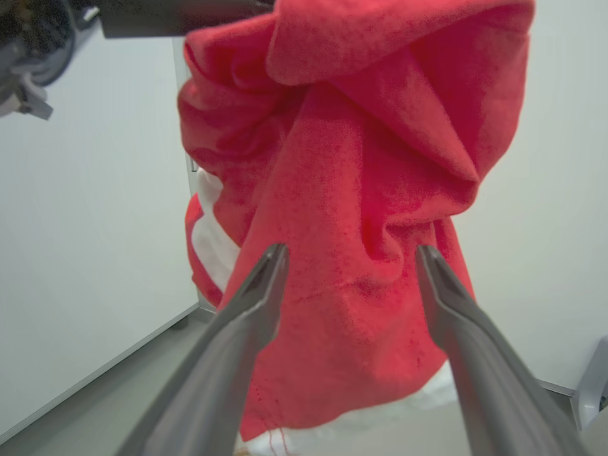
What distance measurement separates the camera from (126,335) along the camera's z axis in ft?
2.380

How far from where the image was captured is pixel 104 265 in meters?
0.647

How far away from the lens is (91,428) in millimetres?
646

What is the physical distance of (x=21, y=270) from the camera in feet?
1.740

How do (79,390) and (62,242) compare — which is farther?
(79,390)

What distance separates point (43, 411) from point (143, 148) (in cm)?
51.3

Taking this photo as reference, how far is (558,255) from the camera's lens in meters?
0.544

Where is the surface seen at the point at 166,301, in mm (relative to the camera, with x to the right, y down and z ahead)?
(-325, 177, 802)

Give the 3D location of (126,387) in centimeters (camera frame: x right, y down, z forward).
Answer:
(-38.3, 34.8, 73.3)

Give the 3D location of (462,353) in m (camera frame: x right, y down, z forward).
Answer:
(0.036, 0.029, 0.069)

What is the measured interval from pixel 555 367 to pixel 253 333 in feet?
2.611

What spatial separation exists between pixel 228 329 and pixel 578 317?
0.744 metres

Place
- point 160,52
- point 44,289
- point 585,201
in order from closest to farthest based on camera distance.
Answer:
point 585,201
point 44,289
point 160,52

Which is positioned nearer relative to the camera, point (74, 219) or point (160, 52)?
point (74, 219)

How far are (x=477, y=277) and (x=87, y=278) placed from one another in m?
0.754

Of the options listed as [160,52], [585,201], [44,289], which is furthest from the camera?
[160,52]

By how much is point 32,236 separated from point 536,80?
84.6 cm

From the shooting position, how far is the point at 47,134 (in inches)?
20.52

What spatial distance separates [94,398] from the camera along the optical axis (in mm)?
709

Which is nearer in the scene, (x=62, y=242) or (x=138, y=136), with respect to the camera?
(x=62, y=242)

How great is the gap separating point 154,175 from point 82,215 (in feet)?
0.508

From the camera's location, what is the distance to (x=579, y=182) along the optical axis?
0.496 m

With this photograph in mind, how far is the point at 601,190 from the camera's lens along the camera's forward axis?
1.585 ft
